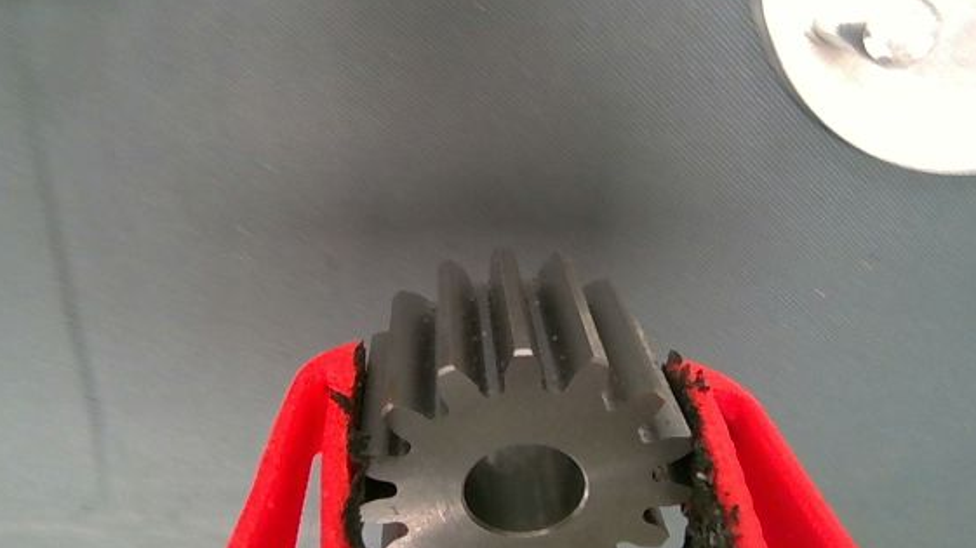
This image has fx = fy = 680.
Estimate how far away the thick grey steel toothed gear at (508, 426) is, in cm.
8.2
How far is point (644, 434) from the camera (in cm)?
8.2
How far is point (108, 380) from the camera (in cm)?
21.0
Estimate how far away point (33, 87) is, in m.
0.164
